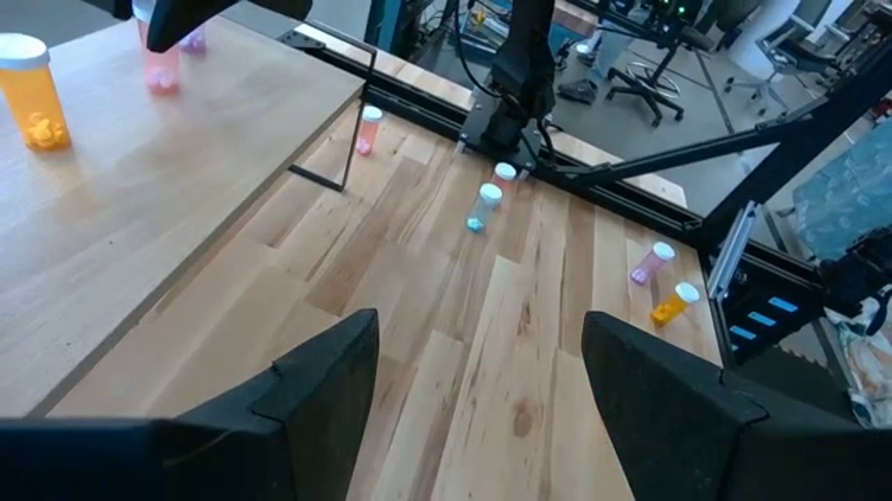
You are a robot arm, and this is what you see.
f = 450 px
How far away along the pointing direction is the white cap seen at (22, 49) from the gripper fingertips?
16.7 centimetres.

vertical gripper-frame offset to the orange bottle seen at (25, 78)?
Up: 6.2 centimetres.

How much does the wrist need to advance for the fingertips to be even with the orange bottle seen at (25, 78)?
16.7 centimetres.

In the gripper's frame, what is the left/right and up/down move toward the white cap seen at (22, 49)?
Left: 24.0 centimetres, then up: 7.7 centimetres.

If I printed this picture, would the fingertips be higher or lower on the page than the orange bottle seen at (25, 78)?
Lower.

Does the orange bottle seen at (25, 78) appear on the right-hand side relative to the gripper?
No.

